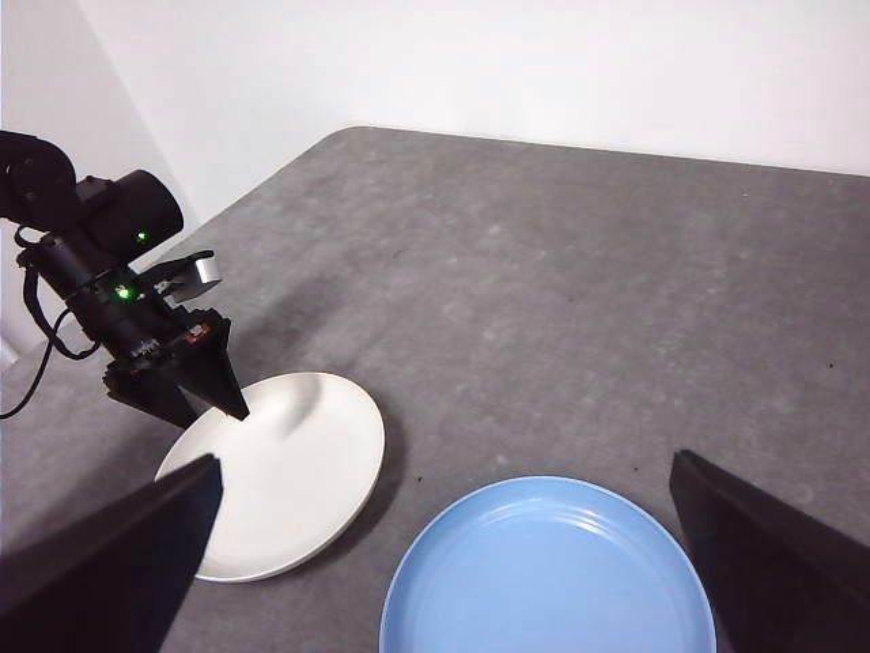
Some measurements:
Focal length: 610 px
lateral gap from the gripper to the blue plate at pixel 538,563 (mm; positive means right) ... +63
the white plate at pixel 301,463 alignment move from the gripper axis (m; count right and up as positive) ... (-0.12, -0.23)
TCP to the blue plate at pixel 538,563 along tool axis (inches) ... 9
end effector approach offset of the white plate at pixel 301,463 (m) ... 0.34
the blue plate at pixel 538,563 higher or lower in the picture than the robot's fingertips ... lower
